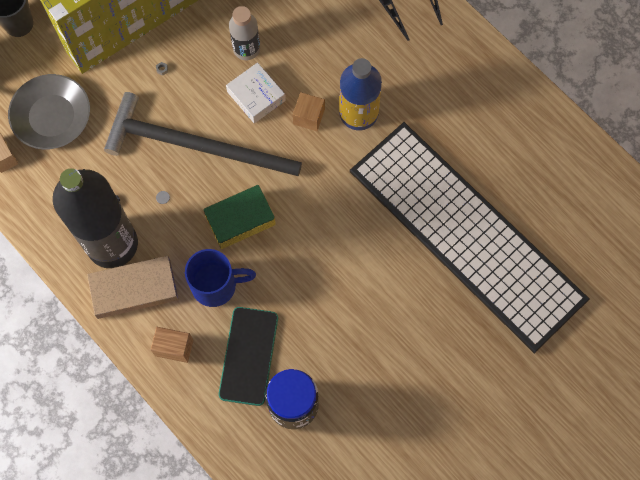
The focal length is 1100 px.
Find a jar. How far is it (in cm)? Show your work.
Position in the image: (292, 399)
Endpoints: (265, 399), (318, 399)
Span in the image = 318 - 265 = 53 px
True span ~ 8.0 cm
Distance from the camera = focal length * true span / span in the image = 1100 * 8.0 / 53 = 166.0 cm
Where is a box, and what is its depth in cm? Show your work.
Position in the image: (132, 287)
Endpoints: (91, 296), (173, 277)
Span in the image = sqrt((173 - 91)**2 + (296 - 277)**2) = 84 px
True span ~ 13.6 cm
Distance from the camera = focal length * true span / span in the image = 1100 * 13.6 / 84 = 178.1 cm
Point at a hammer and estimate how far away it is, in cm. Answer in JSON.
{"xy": [188, 140], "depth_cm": 187.6}
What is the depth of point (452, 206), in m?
1.84
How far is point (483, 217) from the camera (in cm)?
184.2
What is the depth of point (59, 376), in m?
2.39
